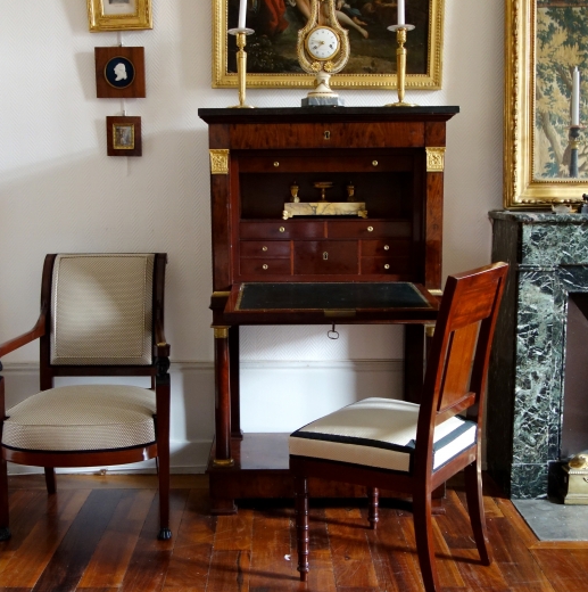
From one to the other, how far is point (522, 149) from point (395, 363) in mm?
1032

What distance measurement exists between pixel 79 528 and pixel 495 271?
1723mm

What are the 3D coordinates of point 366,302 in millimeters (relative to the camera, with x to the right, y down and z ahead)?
(242, 21, 2411)

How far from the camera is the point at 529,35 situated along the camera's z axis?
2865 mm

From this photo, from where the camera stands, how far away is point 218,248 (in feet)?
8.73

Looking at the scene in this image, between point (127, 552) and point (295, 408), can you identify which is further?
point (295, 408)

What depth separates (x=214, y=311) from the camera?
8.44ft

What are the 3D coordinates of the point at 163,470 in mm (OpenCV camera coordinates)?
(-450, 601, 2525)

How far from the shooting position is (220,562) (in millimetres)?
2395

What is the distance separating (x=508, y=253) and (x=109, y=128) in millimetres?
1682

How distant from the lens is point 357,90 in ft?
9.71

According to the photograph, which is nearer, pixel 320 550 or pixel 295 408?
pixel 320 550

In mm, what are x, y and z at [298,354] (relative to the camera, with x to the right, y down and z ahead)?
(20, 252, 3134)

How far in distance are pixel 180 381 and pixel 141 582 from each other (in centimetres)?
103

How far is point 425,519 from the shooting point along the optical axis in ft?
6.64

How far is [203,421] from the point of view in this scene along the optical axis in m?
3.18

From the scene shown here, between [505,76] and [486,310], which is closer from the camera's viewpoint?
[486,310]

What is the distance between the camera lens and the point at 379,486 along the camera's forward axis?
2.09 m

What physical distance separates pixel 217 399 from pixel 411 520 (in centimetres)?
84

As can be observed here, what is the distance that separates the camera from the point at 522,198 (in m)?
2.95

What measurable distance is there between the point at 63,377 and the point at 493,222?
1.92 m
